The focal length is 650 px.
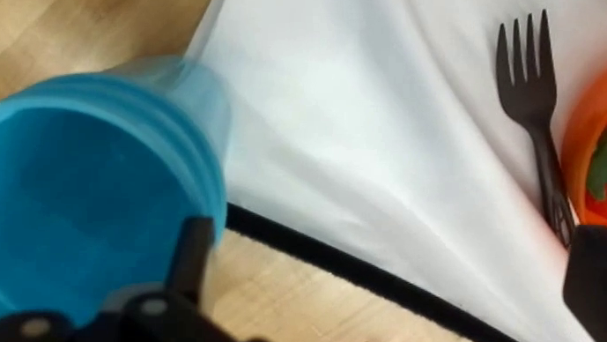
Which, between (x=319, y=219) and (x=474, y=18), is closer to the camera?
(x=474, y=18)

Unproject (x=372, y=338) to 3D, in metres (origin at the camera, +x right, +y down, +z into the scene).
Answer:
(0.036, 0.088, 0.338)

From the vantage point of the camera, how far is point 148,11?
28.1cm

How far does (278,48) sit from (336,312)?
0.138 meters

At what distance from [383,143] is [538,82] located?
0.246 feet

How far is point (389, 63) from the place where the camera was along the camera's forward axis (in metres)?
0.291

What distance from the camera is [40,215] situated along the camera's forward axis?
20.6 cm

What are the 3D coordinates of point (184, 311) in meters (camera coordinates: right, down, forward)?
(-0.021, 0.024, 0.111)

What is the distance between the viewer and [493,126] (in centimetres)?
30.6

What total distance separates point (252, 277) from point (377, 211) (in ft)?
0.234

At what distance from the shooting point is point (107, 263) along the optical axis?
0.214 metres

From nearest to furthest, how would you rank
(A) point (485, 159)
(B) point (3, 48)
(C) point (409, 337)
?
1. (B) point (3, 48)
2. (A) point (485, 159)
3. (C) point (409, 337)

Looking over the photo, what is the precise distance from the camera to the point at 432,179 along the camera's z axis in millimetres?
309

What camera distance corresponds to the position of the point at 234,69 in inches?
11.32

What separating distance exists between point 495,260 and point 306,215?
0.098 m

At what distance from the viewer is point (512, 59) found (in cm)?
29.6

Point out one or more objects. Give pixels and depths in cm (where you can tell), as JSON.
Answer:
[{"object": "black cord", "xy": [373, 284]}, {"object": "white cloth", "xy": [347, 70], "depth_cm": 29.1}, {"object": "dark fork", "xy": [530, 92], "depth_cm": 30.0}]

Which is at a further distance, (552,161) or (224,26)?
(552,161)
